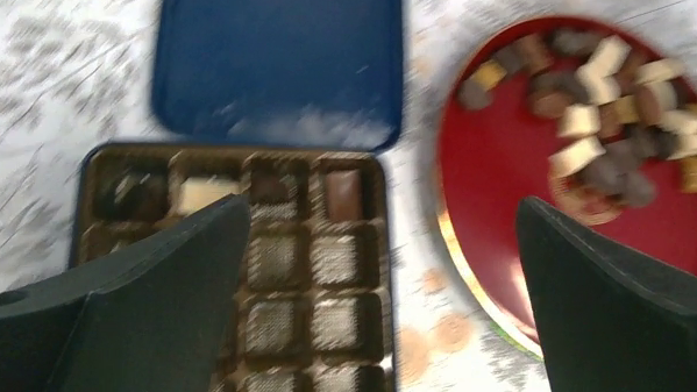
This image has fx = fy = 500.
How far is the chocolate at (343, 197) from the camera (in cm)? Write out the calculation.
Physical size: about 3.4 cm
Edges: (342, 171), (344, 221)
Apparent size = sqrt((344 - 342)^2 + (221 - 171)^2) = 50 px
Distance = focal length * physical size / apparent size = 500 * 3.4 / 50 = 34.0 cm
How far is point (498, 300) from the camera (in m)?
0.378
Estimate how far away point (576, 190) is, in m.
0.424
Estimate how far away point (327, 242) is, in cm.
35.0
